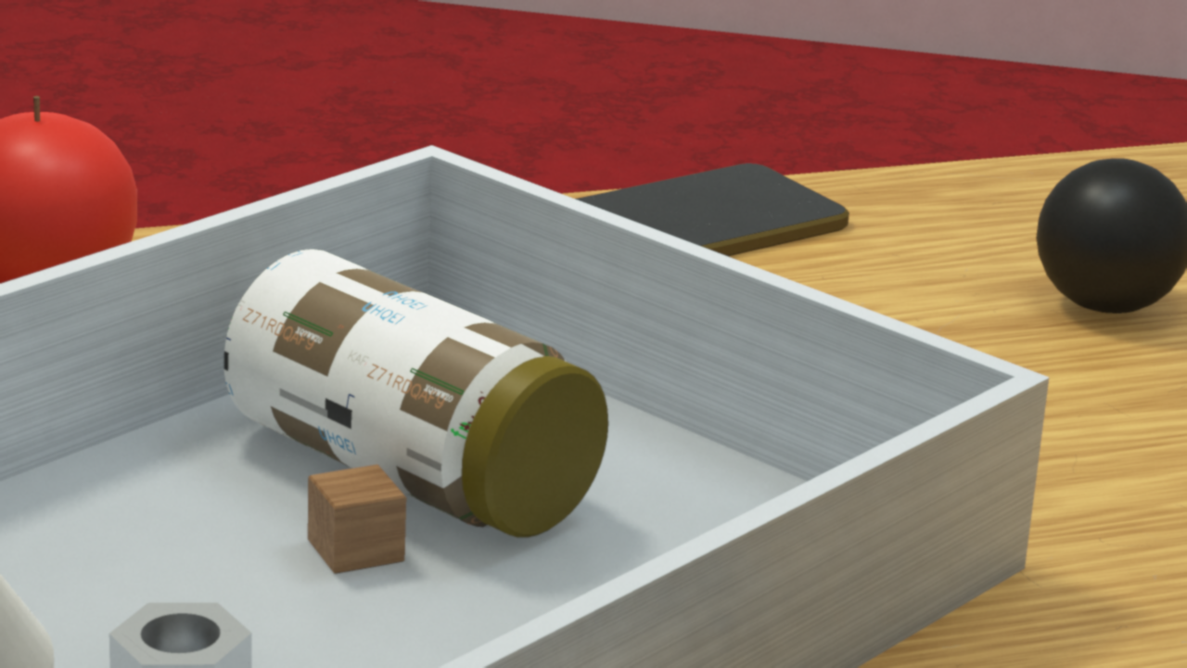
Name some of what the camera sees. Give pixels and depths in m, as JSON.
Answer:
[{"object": "cube", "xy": [356, 519], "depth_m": 0.961}, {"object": "jar", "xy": [416, 392], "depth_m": 0.977}]

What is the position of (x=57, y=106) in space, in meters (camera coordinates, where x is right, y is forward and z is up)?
(-0.791, 4.153, 0.336)

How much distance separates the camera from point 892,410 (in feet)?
3.319

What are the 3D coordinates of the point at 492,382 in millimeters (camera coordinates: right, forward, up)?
(-35, 970, -17)

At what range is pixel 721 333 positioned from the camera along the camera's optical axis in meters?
1.058

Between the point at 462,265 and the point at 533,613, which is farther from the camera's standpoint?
the point at 462,265

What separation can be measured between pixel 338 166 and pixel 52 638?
309.0 centimetres

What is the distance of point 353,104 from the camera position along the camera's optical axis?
422.5cm

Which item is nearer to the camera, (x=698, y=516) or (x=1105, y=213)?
(x=698, y=516)

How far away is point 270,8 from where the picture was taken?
4630 millimetres

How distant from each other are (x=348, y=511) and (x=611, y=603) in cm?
17.1

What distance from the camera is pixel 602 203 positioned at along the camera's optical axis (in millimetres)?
1283

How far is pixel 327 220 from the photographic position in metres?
1.104

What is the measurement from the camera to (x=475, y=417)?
96.4 cm

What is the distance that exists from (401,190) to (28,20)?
350.6 centimetres

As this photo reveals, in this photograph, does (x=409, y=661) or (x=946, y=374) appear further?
(x=946, y=374)

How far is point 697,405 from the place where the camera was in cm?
107.6

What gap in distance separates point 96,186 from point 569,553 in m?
0.282
